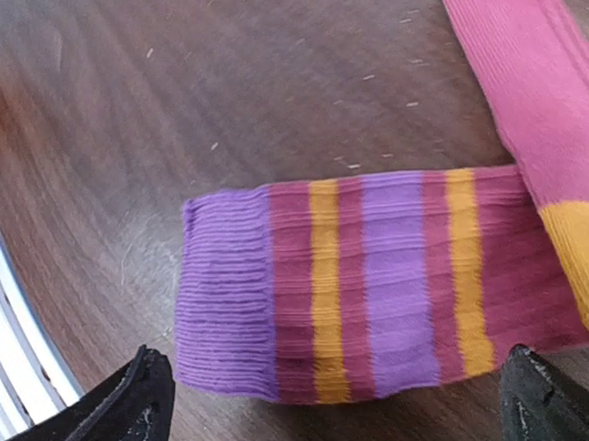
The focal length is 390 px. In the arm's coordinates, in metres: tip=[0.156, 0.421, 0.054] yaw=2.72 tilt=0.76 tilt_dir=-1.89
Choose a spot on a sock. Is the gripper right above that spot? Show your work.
Sock: pixel (560, 110)
Spot straight below the gripper: (344, 358)
Gap right in the picture ≈ 0.090 m
Gap up in the picture ≈ 0.085 m
Picture right, in the arm's axes = (cos(yaw), sin(yaw)) = (cos(2.72), sin(2.72)) = (-0.912, 0.409)
Picture up, in the arm's axes = (-sin(yaw), cos(yaw)) = (-0.409, -0.912)
Move = gap right × picture right + gap up × picture up = 0.090 × (-0.912, 0.409) + 0.085 × (-0.409, -0.912) = (-0.117, -0.041) m
New position = tip + move = (0.156, 0.421) + (-0.117, -0.041) = (0.039, 0.380) m
Distance to move = √((-0.117)² + (-0.041)²) = 0.124 m
Lined up (within 0.02 m)? 0.124 ≥ 0.02, so no
